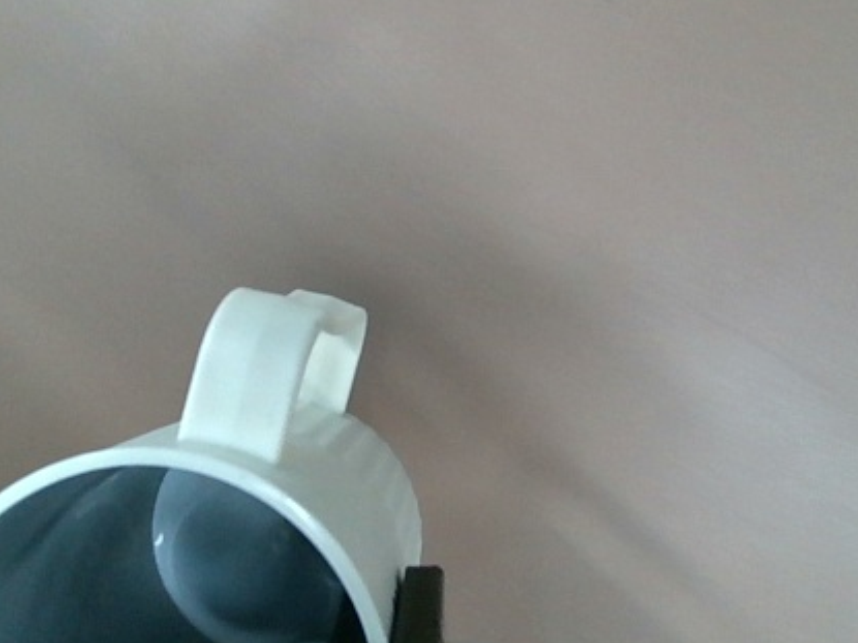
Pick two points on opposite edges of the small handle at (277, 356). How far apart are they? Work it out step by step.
Actual size ≈ 3.1 cm
Opposite edges: (253, 453), (294, 293)
Size in the image = √((294 - 253)² + (453 - 293)²) = 165 px
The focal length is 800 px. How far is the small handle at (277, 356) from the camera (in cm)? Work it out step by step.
Depth = focal length · actual size / size in the image = 800 · 3.1 / 165 = 15.0 cm
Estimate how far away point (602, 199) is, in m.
0.288
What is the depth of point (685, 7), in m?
0.283
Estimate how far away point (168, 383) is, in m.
0.316
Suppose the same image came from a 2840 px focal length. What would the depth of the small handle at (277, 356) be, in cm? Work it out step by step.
Depth = focal length · actual size / size in the image = 2840 · 3.1 / 165 = 53.4 cm
